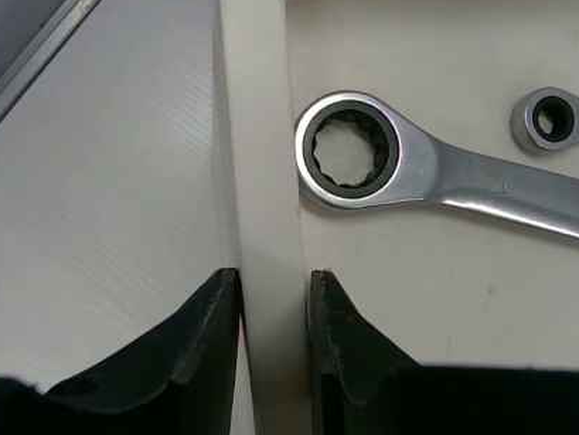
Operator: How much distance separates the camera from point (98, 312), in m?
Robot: ~0.38 metres
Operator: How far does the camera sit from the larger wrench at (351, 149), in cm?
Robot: ~16 centimetres
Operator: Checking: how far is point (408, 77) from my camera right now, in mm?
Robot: ~159 millimetres
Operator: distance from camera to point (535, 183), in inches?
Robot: ~6 inches
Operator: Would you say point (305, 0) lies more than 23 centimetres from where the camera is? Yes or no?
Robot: no
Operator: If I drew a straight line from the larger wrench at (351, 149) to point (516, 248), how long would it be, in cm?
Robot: ~6 centimetres
